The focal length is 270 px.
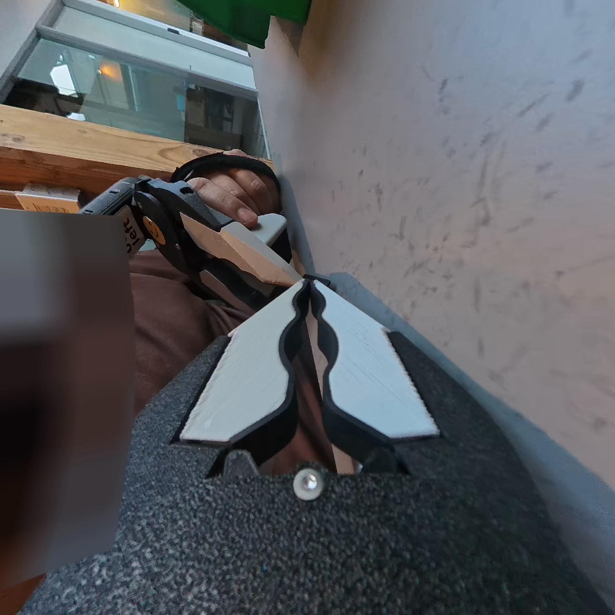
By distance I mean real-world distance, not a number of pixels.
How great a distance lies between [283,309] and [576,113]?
94 mm

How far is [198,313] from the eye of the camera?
0.367 m

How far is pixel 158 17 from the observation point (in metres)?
4.308

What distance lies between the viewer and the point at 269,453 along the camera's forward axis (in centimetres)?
7.3

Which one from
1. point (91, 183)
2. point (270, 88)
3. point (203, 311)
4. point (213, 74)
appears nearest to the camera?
point (270, 88)

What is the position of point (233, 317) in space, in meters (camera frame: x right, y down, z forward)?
(-0.108, 0.016, 0.393)

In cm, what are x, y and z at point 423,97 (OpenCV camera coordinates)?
(4.0, -7.3, 9.5)

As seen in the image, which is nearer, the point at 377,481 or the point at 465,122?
the point at 377,481

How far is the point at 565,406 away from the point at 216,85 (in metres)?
4.806

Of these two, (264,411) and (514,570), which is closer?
(514,570)

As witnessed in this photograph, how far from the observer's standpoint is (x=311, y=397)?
0.290 m

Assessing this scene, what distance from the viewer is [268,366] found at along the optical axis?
83mm

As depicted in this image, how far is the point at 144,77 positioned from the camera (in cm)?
343.1

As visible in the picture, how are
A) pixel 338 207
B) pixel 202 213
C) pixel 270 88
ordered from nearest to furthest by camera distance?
1. pixel 338 207
2. pixel 202 213
3. pixel 270 88

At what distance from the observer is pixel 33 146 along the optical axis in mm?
622

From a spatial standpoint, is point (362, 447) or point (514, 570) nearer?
point (514, 570)

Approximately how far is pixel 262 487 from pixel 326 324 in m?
0.062

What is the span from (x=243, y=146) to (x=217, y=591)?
4.959 meters

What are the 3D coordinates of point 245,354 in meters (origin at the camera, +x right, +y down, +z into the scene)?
(-0.020, 0.015, 0.087)

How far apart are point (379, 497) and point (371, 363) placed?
0.040 metres

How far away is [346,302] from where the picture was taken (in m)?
0.114

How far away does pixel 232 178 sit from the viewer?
23.2 cm

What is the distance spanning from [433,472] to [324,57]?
218 millimetres
